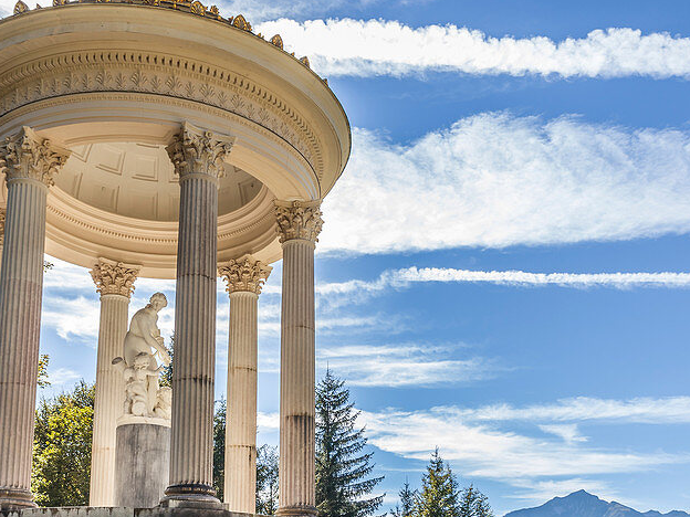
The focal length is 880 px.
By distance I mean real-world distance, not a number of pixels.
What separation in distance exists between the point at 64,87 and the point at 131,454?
9786 mm

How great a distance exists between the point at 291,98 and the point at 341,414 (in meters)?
50.3

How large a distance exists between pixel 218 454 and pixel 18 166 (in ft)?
129

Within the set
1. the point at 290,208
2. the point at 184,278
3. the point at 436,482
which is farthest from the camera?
the point at 436,482

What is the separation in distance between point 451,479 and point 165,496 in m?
47.5

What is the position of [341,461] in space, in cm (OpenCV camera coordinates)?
(-30, 1631, 6982)

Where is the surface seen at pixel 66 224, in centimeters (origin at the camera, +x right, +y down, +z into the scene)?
(-934, -111, 3024)

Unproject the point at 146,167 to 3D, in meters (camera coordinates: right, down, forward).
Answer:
(-6.92, -3.17, 31.35)

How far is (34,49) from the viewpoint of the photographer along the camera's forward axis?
75.2ft

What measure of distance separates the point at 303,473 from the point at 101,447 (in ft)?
27.2

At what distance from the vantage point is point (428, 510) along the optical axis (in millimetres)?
61812

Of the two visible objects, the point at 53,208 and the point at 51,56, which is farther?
the point at 53,208

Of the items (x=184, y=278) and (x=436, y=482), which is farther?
(x=436, y=482)

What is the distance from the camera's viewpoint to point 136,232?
31169 millimetres

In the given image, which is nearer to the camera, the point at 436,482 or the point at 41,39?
the point at 41,39

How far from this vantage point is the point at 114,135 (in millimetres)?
23541

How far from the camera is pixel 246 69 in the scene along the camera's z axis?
23.7m

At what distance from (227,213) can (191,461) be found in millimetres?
12614

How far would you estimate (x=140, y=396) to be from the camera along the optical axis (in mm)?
24174

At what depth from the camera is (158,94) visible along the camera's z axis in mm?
22912

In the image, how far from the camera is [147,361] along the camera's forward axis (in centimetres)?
2449

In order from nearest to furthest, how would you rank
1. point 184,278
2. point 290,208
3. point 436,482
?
point 184,278 → point 290,208 → point 436,482

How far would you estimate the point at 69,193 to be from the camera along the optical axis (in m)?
31.2
